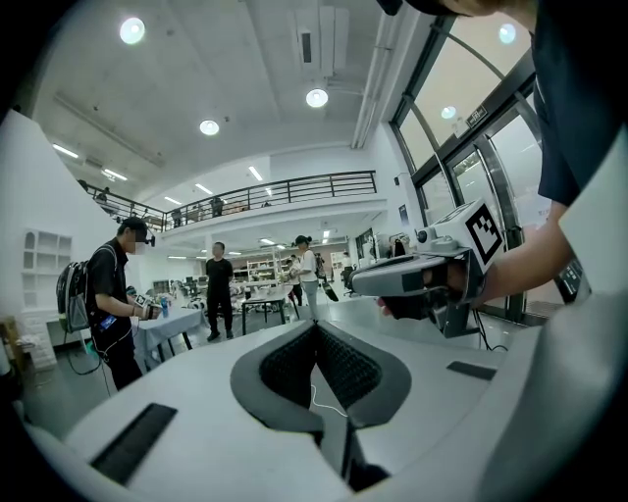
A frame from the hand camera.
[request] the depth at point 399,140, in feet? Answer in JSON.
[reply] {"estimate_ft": 11.0}
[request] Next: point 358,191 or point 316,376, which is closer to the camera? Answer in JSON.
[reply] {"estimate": "point 316,376"}
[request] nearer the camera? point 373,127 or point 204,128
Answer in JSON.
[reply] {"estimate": "point 204,128"}
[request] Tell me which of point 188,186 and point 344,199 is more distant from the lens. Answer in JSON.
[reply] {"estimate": "point 188,186"}
